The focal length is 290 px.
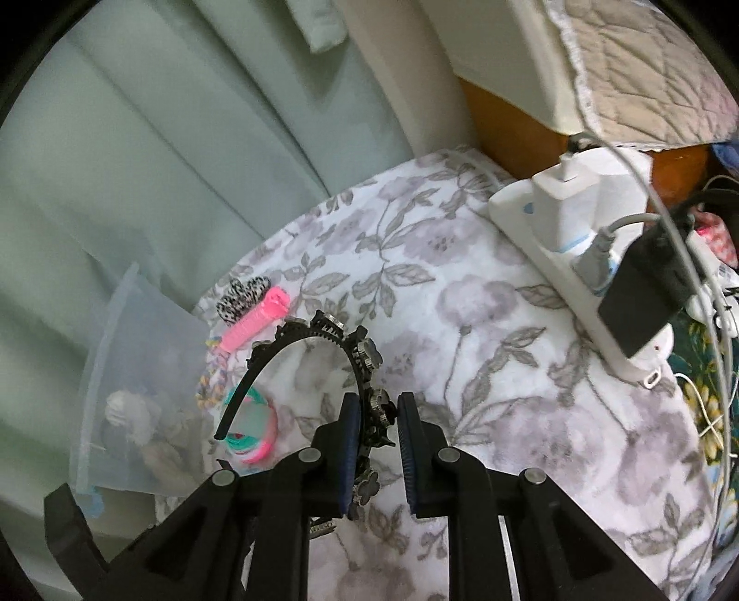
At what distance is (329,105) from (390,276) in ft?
0.694

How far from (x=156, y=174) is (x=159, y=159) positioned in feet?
0.070

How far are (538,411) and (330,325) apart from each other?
13.8cm

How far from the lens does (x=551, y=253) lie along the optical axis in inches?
6.51

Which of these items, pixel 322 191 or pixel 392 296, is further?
pixel 322 191

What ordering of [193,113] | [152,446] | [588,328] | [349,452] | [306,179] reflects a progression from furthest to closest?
1. [306,179]
2. [152,446]
3. [193,113]
4. [588,328]
5. [349,452]

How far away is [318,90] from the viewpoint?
0.227 metres

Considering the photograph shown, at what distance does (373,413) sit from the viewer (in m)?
0.114

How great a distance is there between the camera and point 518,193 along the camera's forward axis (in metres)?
0.196

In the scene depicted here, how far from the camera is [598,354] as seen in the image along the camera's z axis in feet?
0.472

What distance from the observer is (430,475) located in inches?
2.79

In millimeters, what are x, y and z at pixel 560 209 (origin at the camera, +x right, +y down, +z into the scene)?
(109, -67, 129)

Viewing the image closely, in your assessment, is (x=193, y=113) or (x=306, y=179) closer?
(x=193, y=113)

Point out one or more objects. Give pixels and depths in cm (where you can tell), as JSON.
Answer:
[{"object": "white power strip", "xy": [566, 286], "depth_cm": 16.0}, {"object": "quilted cover", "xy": [647, 70]}, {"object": "black toothed headband", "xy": [360, 361], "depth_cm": 13.2}]

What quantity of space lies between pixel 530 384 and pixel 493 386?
2.5 centimetres

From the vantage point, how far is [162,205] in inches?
11.17

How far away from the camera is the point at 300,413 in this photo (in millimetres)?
239

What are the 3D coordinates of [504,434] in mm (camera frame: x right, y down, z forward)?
(83, 69, 156)
